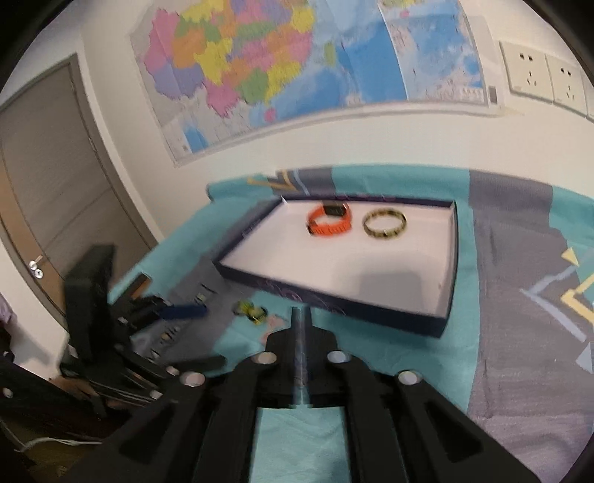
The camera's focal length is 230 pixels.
camera to the spot at (x=302, y=297) distance pls
(a) 9.2 inches (b) 19.9 inches
(a)

I want to know how far the spot at (x=277, y=388) is from the camera.
(a) 5.4 inches (b) 2.8 inches (c) 1.4 inches
(b)

Under 1.5 inches from the camera, the spot at (x=191, y=376)?
(a) Yes (b) No
(b)

depth of the spot at (x=229, y=353)
(a) 8.7 inches (b) 16.4 inches
(a)

